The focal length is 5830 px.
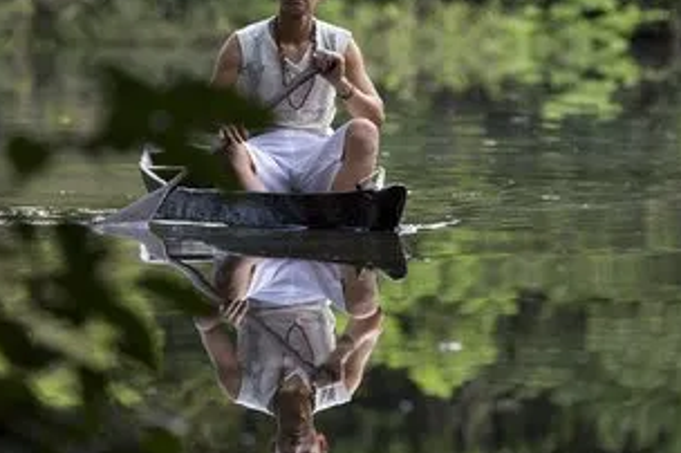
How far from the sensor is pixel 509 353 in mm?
18277

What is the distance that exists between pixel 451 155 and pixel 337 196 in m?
12.0

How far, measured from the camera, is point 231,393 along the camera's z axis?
1620cm

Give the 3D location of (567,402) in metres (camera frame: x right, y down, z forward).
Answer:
(0.63, 0.49, 16.10)

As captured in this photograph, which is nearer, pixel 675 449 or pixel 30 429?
pixel 30 429

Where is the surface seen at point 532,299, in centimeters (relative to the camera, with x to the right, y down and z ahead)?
(70, 27, 2126)

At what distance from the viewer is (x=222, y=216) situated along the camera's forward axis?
2699cm

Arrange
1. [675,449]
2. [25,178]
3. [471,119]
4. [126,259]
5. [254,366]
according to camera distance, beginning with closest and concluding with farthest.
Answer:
[25,178] < [675,449] < [254,366] < [126,259] < [471,119]

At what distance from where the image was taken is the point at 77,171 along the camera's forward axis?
3482 cm

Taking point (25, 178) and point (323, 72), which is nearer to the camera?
point (25, 178)

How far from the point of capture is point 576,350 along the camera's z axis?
60.2 feet

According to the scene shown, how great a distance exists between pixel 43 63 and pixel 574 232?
4666cm

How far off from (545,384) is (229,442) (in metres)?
2.51

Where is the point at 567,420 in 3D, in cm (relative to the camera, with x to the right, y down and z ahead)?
(60, 51, 1545)

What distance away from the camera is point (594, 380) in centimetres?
1699

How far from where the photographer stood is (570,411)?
15779 mm

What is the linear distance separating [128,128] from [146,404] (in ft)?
30.0

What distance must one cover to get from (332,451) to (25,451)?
22.2 ft

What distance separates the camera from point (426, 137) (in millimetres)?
42007

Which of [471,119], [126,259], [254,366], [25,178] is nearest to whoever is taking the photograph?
[25,178]

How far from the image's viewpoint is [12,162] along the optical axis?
694 centimetres

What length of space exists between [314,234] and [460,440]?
11.3 meters
